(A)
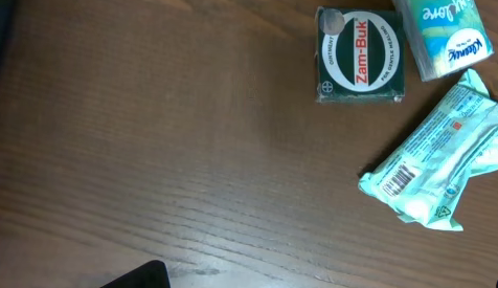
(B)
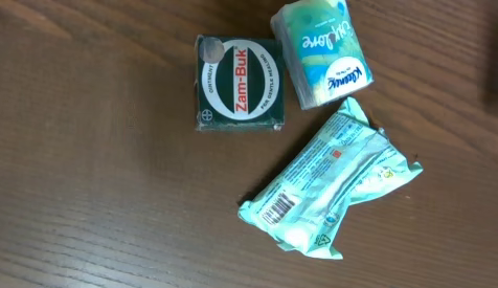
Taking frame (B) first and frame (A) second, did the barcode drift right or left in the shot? right
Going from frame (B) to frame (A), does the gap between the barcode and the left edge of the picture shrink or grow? grow
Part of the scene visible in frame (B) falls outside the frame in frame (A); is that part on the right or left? right
